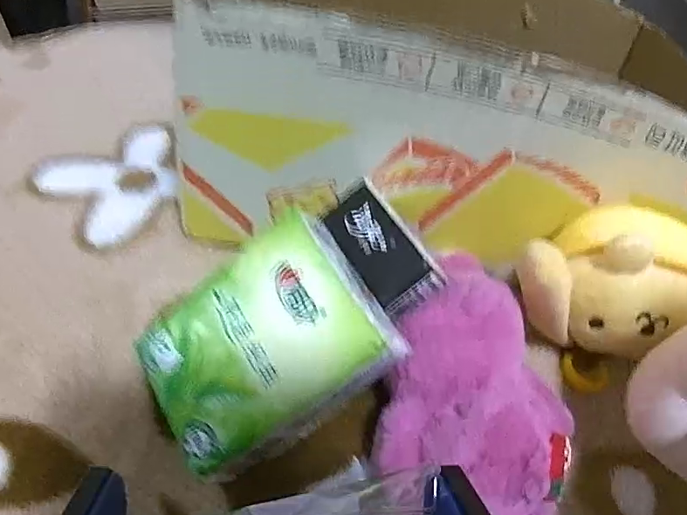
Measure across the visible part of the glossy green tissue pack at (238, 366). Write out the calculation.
Real size ≈ 7.6 cm
Endpoints: (165, 424), (357, 274)
Apparent size = sqrt((357 - 165)^2 + (424 - 274)^2) = 244 px
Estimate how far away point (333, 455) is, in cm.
18.8
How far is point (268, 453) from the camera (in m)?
0.177
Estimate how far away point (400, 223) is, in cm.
17.2
